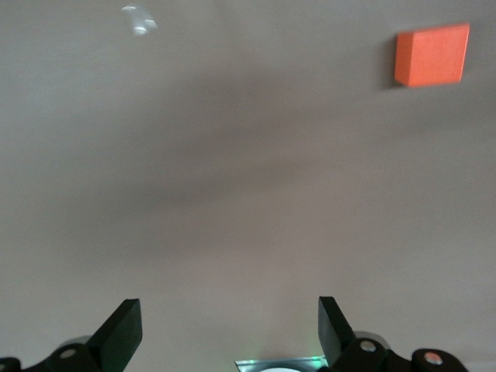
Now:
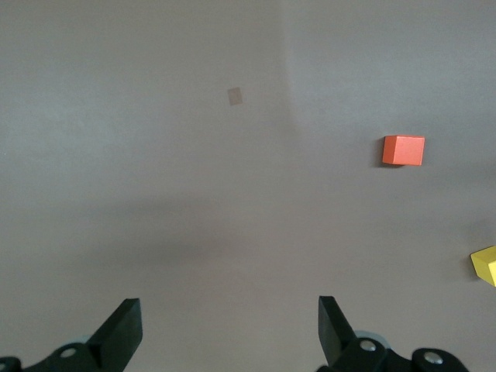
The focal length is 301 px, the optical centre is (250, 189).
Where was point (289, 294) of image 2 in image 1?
[284, 264]
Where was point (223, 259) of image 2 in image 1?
[196, 237]
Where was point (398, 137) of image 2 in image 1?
[417, 35]
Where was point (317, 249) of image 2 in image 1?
[310, 214]
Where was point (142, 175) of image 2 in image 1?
[68, 156]
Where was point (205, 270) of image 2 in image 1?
[180, 250]
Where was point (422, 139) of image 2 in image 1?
[465, 28]
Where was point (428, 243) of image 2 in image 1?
[473, 187]
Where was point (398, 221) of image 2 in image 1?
[425, 163]
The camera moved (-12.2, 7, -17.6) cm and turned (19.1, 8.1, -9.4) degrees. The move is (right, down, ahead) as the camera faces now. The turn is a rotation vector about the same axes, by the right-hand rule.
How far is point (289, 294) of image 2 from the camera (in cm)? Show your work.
Same point in image 1: (284, 264)
Lens distortion: small
Corrected for the turn = (284, 264) rotated by (-19.1, -8.1, 9.4) degrees = (219, 386)
Parallax in y = 386 - 294 = 92 px
Pixels from centre = 386 - 189 = 197 px
Depth = (focal length × move down - pixels from centre × move ahead) / parallax = (301 × 7 - 197 × (-17.6)) / 92 = (2107 - (-3467.2)) / 92 = 5574.2 / 92 = 60.6 cm
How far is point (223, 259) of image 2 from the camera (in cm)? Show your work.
Same point in image 1: (196, 237)
Lens distortion: small
Corrected for the turn = (196, 237) rotated by (-19.1, -8.1, 9.4) degrees = (124, 339)
Parallax in x = 124 - 223 = -99 px
Pixels from centre = 124 - 250 = -126 px
Depth = (focal length × move right - pixels from centre × move ahead) / parallax = (301 × (-12.2) - (-126) × (-17.6)) / (-99) = (-3672.2 - 2217.6) / (-99) = -5889.8 / (-99) = 59.5 cm
